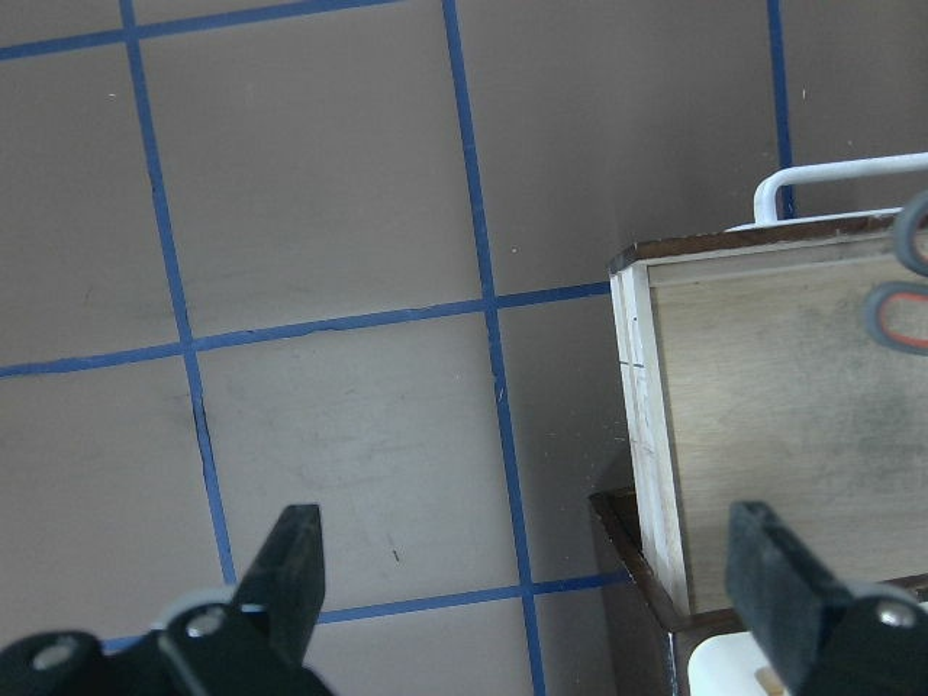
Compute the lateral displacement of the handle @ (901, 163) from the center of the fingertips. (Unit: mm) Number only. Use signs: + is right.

223

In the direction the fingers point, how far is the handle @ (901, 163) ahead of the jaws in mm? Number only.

250

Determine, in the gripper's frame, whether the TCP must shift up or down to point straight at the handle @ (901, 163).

up

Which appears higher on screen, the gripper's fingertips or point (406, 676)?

the gripper's fingertips

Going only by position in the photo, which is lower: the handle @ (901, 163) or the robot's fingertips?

the robot's fingertips

